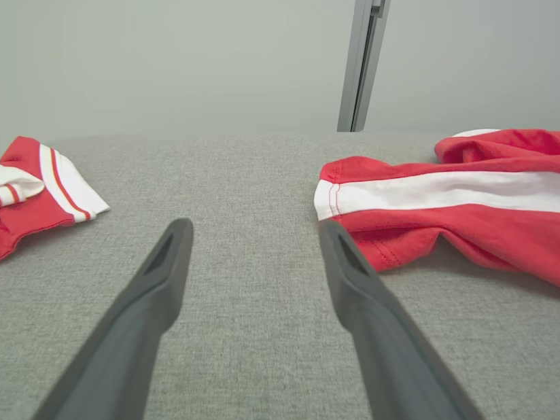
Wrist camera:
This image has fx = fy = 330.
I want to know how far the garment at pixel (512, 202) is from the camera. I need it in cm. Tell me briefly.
Depth: 22.0 cm.
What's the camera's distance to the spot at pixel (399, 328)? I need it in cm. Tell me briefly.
Around 6.8 cm.
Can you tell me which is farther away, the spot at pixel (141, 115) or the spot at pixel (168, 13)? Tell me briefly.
the spot at pixel (141, 115)
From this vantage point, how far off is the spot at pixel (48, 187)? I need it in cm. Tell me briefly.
Maybe 27.3 cm.
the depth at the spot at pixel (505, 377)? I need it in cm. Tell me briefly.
About 17.4 cm from the camera.
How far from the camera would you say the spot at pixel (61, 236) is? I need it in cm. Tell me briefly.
It's about 24.9 cm away.
